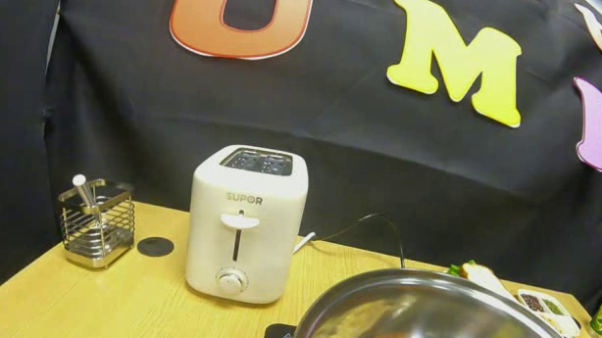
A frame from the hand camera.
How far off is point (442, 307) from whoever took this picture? 9.1 in
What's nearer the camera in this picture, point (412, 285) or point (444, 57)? point (412, 285)
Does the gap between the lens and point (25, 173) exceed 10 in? yes
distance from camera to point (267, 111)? 26.6 in
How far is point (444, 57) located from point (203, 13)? 21.3 in
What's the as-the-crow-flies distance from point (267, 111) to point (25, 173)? 25.8 in
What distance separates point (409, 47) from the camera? 25.1 in
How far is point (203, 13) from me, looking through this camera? 24.5 in
